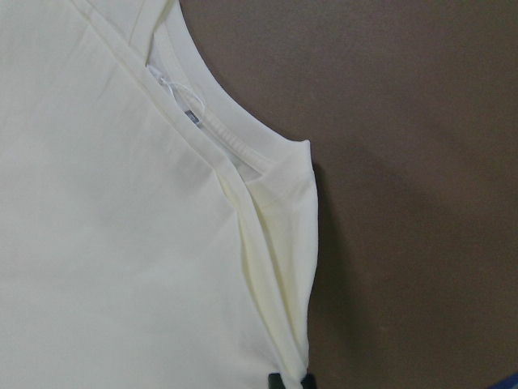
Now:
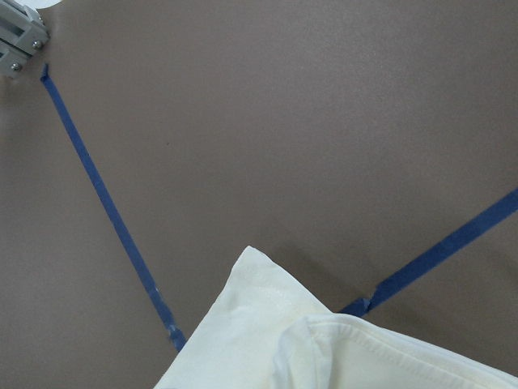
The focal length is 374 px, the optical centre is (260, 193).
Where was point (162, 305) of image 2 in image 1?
out of view
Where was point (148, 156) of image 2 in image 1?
out of view
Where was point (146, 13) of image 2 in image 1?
out of view
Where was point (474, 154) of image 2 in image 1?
out of view
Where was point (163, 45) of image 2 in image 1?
out of view
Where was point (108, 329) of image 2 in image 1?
out of view
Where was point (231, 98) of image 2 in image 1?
out of view
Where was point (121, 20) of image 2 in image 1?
out of view
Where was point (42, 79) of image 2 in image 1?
out of view
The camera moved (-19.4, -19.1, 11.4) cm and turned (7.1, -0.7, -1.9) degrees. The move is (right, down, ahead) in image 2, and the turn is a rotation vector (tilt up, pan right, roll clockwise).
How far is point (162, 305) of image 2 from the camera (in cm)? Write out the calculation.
Match in image 1: out of view, so can't triangulate
Estimated depth ≈ 28.4 cm
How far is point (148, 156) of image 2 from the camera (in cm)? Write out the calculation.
Match in image 1: out of view, so can't triangulate
Estimated depth ≈ 31.4 cm
